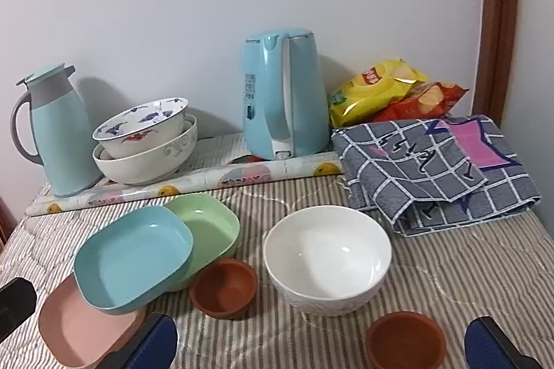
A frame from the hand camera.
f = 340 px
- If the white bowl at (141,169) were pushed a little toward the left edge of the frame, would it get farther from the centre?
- Yes.
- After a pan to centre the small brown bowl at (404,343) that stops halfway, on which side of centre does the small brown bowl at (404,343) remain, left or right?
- Right.
